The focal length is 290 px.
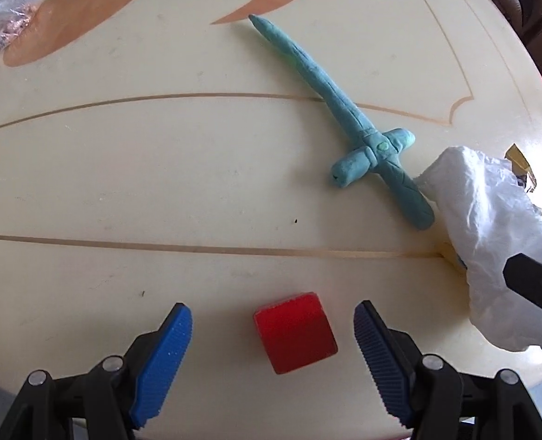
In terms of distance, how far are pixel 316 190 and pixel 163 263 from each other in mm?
93

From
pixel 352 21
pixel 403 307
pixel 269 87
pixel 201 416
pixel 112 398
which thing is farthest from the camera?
pixel 352 21

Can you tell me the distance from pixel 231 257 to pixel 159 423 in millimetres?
105

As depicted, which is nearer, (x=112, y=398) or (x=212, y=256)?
(x=112, y=398)

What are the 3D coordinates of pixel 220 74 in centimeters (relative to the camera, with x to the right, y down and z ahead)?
(-3.5, -10.0, 17.6)

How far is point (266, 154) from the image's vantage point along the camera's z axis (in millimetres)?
162

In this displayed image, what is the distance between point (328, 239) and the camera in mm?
152

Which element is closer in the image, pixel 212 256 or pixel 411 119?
pixel 212 256

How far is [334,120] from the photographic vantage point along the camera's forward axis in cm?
17.1

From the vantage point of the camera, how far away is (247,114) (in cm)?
16.8

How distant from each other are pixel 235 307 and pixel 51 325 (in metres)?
0.12

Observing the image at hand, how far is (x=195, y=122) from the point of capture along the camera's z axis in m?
0.17

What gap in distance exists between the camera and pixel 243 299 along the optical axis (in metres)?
0.14

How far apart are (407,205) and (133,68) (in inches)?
8.32

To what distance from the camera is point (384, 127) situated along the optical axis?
17.3cm

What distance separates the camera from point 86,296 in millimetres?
136

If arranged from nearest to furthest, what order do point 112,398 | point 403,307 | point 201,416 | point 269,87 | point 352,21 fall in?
1. point 112,398
2. point 201,416
3. point 403,307
4. point 269,87
5. point 352,21

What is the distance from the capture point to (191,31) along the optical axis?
18.7cm

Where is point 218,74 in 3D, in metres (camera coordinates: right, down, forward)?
(-0.036, -0.100, 0.176)

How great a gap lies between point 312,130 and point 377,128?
0.147ft

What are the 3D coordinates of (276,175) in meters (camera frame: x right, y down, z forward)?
(0.003, -0.025, 0.159)

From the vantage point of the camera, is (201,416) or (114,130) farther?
(114,130)

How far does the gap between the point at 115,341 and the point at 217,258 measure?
0.249 ft
